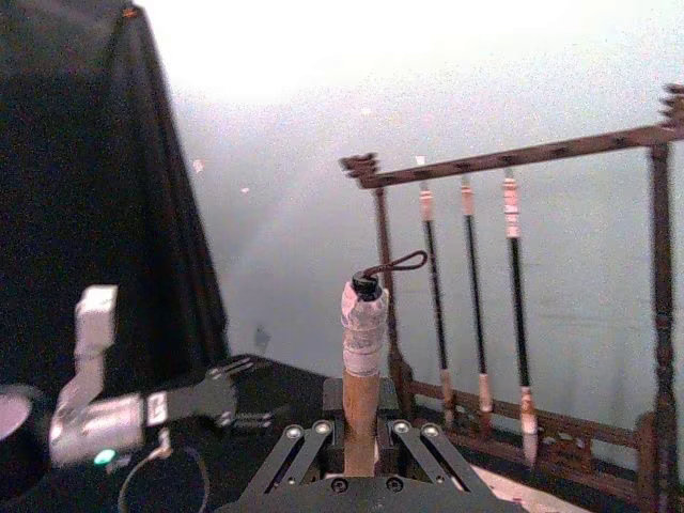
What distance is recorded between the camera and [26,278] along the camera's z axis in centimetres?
84.6

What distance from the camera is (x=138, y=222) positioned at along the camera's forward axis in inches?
38.93

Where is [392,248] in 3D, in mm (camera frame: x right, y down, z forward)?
(79, -13, 628)

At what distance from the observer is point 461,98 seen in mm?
503

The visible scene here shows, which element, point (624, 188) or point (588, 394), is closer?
point (624, 188)

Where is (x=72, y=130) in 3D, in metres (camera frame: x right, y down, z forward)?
(-0.581, -0.274, 0.907)

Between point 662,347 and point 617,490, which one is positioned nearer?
point 662,347

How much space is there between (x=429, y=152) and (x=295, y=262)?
0.357m

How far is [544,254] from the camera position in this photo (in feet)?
1.547

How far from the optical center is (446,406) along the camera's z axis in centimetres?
43.5

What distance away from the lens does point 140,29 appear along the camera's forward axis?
996mm

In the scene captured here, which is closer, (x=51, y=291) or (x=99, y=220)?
(x=51, y=291)

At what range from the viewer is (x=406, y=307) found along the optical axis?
24.78 inches

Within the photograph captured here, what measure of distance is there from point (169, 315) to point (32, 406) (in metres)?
0.640

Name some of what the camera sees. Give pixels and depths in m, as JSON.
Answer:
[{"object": "black drape", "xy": [96, 161], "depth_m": 0.934}]

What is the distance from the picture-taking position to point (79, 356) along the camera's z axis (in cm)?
36.6

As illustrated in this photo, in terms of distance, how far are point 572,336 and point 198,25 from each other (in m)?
0.903

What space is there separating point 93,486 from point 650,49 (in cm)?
79.7
